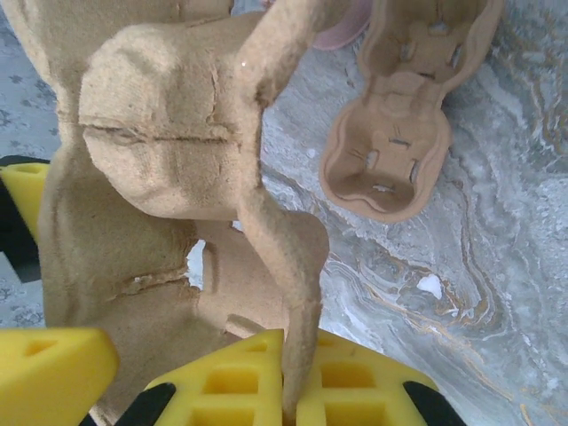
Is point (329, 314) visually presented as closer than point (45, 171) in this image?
No

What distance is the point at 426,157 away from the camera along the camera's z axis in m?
0.275

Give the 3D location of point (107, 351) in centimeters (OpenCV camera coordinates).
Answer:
(-4.4, 3.5, 8.6)

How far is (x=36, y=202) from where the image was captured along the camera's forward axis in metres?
0.159

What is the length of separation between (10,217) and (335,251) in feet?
0.873

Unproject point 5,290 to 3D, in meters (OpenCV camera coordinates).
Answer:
(-0.465, 0.129, 0.571)

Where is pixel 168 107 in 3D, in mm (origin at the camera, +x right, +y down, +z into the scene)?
(-22, -20, 65)

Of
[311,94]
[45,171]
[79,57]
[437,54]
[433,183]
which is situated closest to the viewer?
[79,57]

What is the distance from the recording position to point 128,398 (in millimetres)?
117

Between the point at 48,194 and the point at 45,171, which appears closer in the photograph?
the point at 48,194

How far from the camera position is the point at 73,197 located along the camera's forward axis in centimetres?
10.2

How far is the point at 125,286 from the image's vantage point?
11.6 cm

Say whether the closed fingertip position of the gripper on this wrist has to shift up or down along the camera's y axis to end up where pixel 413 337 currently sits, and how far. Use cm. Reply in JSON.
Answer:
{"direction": "down", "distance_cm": 7.5}

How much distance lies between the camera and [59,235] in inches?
4.17

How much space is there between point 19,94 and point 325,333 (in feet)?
1.973

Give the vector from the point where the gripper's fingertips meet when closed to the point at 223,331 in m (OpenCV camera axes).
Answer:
(-0.024, 0.008, 0.035)

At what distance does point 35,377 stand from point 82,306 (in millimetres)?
43

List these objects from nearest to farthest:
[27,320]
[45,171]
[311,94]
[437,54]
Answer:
[45,171] → [437,54] → [311,94] → [27,320]

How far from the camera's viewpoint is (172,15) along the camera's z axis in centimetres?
10.2

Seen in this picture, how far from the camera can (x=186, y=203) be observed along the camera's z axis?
0.235 ft

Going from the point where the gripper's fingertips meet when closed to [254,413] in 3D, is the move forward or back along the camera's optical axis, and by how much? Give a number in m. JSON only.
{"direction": "back", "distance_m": 0.037}

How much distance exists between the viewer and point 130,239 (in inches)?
4.48

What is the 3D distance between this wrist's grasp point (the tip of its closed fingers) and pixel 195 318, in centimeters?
5.4

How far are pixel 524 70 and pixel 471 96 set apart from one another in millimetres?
40

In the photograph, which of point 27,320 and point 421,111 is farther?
point 27,320

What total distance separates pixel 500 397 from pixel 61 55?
1.122ft

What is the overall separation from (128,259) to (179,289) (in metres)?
0.023
